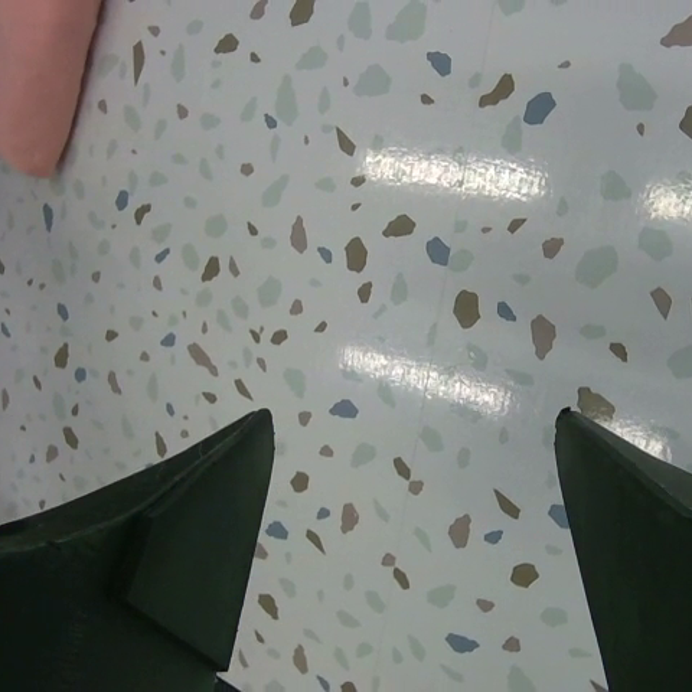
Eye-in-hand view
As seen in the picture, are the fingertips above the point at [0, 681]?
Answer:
yes
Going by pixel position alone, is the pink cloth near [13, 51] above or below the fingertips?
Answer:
above
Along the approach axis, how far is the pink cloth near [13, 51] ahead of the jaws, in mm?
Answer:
roughly 314mm
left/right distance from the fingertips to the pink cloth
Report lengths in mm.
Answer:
left 270mm
